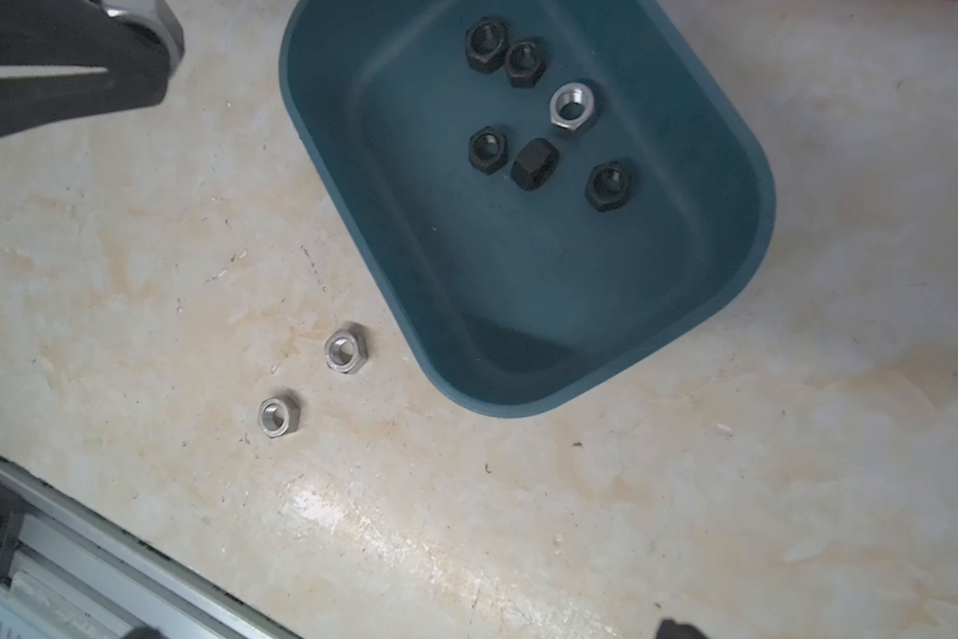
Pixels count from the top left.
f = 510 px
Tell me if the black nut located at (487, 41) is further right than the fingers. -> yes
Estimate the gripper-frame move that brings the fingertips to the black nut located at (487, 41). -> right: 4.1 cm; up: 10.1 cm; forward: 28.1 cm
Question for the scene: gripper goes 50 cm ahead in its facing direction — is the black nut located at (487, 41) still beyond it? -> no
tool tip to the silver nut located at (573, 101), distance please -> roughly 27.4 cm
